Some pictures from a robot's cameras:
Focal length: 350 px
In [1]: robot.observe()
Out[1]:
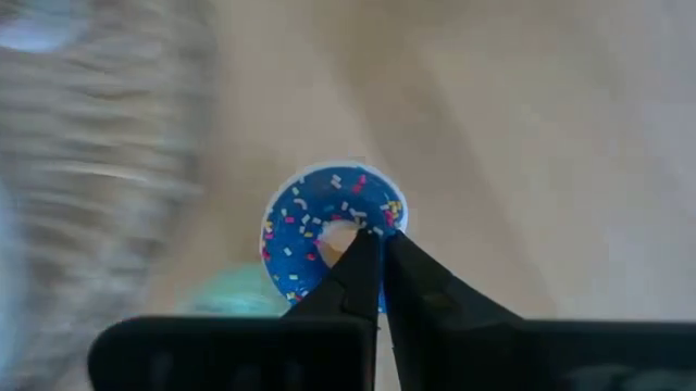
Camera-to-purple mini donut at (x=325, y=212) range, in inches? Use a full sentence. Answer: Looking through the camera, the purple mini donut at (x=325, y=212) is about 4.1 inches away.
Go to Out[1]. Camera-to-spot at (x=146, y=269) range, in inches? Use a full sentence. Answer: From where the picture was taken, the spot at (x=146, y=269) is about 6.9 inches away.
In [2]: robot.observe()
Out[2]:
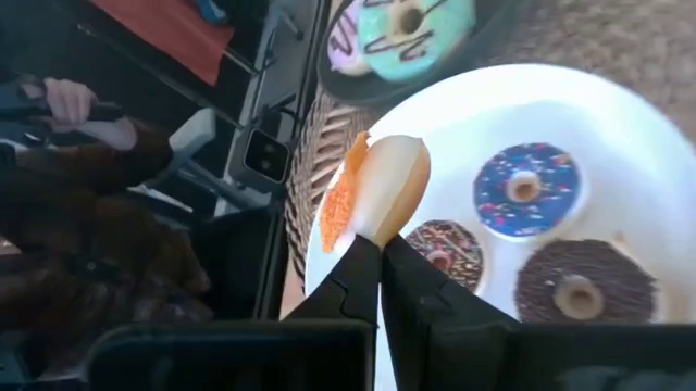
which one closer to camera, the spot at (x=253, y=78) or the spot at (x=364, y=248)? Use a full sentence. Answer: Of the spot at (x=253, y=78) and the spot at (x=364, y=248), the camera is closer to the spot at (x=364, y=248).
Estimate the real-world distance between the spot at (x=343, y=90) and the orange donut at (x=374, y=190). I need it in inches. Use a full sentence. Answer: distance from the spot at (x=343, y=90) to the orange donut at (x=374, y=190) is roughly 7.9 inches
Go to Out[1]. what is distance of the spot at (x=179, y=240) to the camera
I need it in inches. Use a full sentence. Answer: From the lens, the spot at (x=179, y=240) is about 7.1 inches away.
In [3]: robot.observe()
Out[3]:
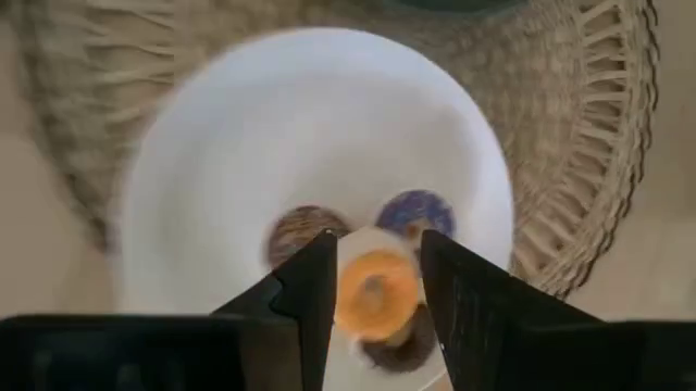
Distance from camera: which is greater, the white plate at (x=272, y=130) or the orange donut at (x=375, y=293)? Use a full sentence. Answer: In this photo, of the white plate at (x=272, y=130) and the orange donut at (x=375, y=293), the more distant one is the white plate.
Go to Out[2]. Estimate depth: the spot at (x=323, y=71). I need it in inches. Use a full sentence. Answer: The camera's distance to the spot at (x=323, y=71) comes out to 12.5 inches.
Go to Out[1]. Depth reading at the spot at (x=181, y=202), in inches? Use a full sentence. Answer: Measured from the camera, the spot at (x=181, y=202) is 7.0 inches away.
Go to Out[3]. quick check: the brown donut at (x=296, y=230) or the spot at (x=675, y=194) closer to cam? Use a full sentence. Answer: From the camera's viewpoint, the closer of the brown donut at (x=296, y=230) and the spot at (x=675, y=194) is the brown donut at (x=296, y=230).
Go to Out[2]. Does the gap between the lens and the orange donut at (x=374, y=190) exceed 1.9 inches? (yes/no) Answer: yes
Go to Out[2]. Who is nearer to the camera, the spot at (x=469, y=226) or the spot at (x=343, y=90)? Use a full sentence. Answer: Of the spot at (x=469, y=226) and the spot at (x=343, y=90), the shallower in depth is the spot at (x=469, y=226).
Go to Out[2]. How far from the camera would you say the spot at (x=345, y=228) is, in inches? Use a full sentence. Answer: Along the camera's viewing axis, the spot at (x=345, y=228) is 4.2 inches out.
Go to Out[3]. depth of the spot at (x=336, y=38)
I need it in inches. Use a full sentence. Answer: The camera is separated from the spot at (x=336, y=38) by 6.6 inches.
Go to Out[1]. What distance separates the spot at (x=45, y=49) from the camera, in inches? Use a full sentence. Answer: The spot at (x=45, y=49) appears at a camera distance of 7.2 inches.
